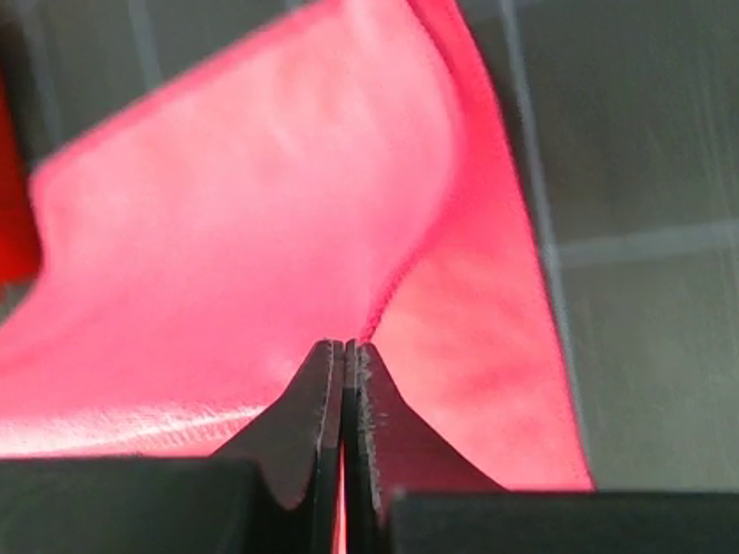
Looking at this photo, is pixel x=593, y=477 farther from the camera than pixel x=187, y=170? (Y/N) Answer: N
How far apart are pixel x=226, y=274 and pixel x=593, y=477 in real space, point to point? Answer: 197mm
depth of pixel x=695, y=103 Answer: 254mm
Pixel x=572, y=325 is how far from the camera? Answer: 295mm
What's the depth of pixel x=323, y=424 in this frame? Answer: 94mm
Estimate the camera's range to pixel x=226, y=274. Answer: 348mm
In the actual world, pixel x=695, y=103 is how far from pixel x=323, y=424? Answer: 220mm
